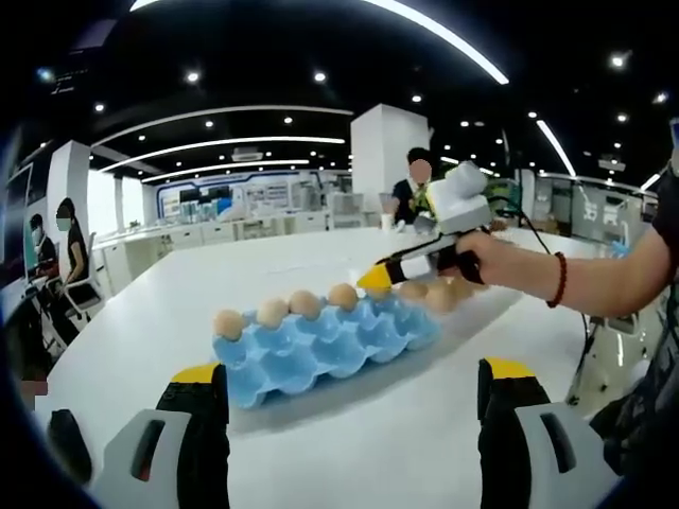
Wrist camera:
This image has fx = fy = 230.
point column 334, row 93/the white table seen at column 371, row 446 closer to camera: The white table seen at column 371, row 446.
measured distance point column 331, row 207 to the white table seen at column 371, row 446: 3.21 meters.
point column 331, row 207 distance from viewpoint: 3.20 meters.
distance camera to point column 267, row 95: 2.89 meters.
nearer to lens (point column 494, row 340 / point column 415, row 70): Point column 494, row 340.
